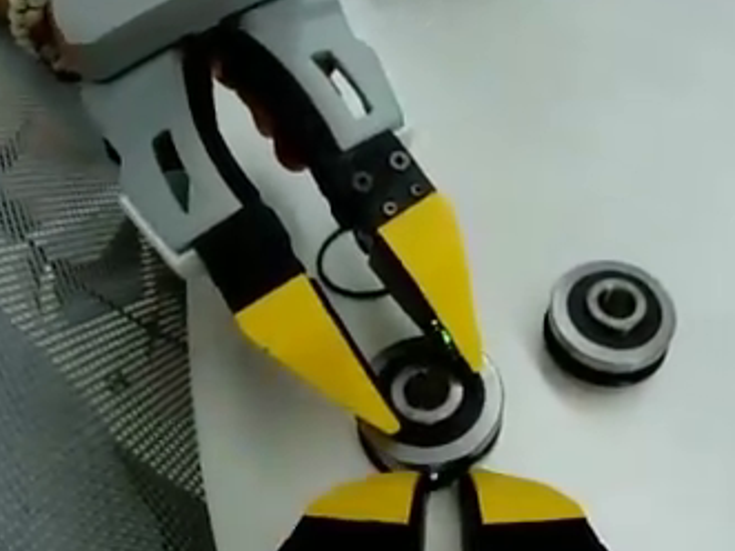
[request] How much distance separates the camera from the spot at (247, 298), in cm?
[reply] 11.3 cm
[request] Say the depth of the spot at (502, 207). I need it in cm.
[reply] 19.8 cm
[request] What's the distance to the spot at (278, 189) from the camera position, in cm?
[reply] 23.6 cm
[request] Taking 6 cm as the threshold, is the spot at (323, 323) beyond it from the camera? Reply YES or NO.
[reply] YES
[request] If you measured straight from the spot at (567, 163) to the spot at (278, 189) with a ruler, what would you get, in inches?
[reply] 5.8 in
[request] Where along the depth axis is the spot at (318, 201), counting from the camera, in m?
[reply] 0.224 m
